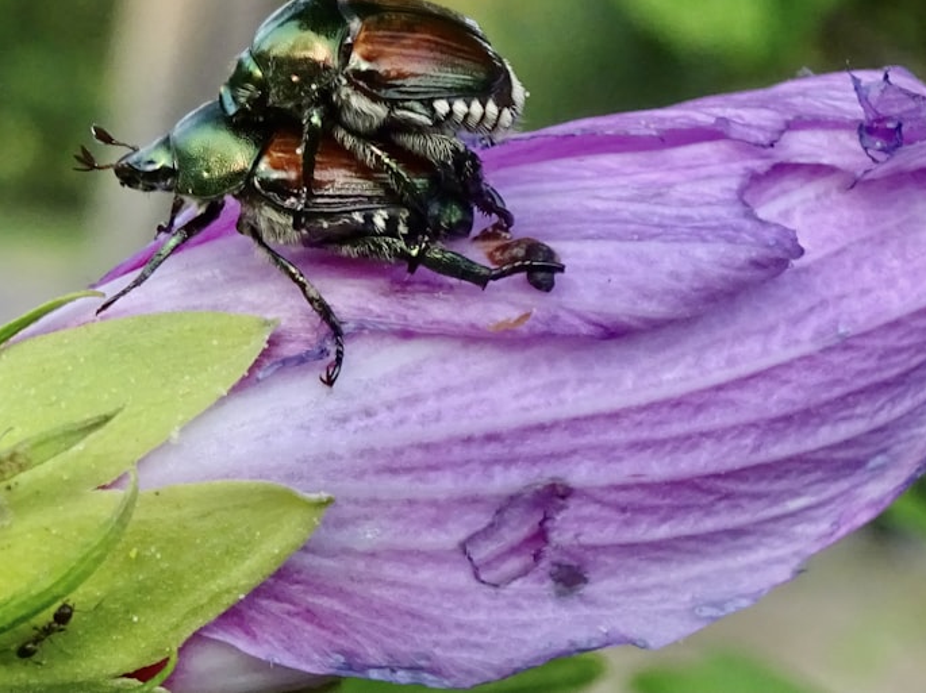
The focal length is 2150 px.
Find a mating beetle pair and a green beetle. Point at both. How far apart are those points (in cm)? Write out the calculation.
Mating beetle pair: pixel (345, 145), depth ≈ 6.7 cm
Green beetle: pixel (317, 211), depth ≈ 6.4 cm
Difference in the image plane ≈ 0.2 cm
Depth difference = 6.7 - 6.4 = 0.3 cm
Total distance = √(difference in the image plane² + depth difference²) = √(0.2² + 0.3²) = 0.4 cm
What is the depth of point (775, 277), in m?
0.062
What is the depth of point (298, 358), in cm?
6.2
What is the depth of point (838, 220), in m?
0.063
